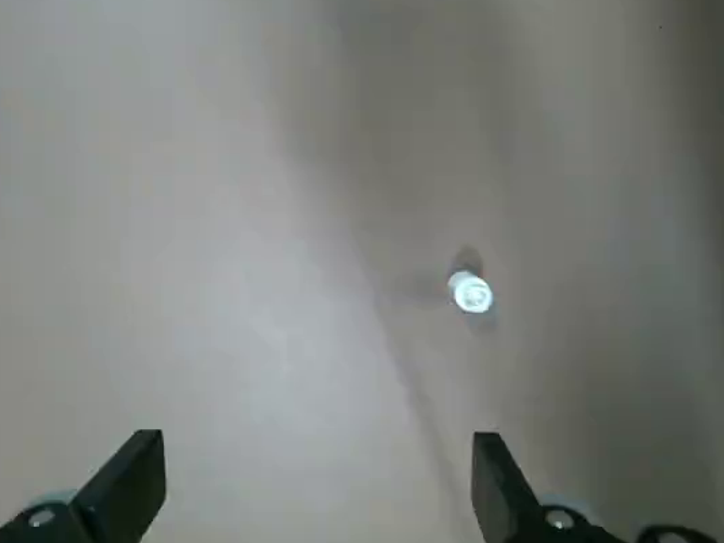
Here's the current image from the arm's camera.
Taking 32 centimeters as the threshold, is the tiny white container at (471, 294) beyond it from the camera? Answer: Yes.
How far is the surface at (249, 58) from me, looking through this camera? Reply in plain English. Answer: Measured from the camera, the surface at (249, 58) is 49.0 centimeters away.
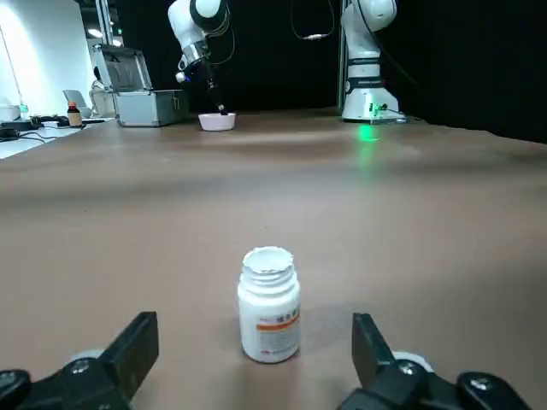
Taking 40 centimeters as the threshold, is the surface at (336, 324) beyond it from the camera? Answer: No.
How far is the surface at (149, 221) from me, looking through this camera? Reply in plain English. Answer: Measured from the camera, the surface at (149, 221) is 36.8 centimeters away.
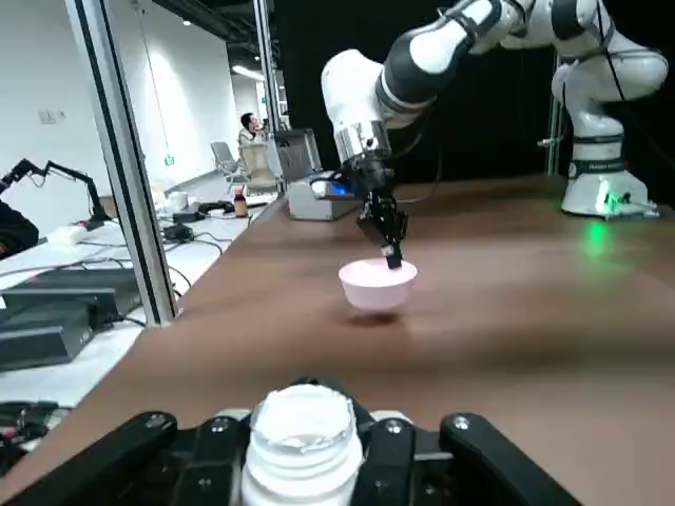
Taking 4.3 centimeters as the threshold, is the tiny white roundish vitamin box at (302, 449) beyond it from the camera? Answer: Yes.
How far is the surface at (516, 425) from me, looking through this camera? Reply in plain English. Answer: Measured from the camera, the surface at (516, 425) is 41.6 centimeters away.
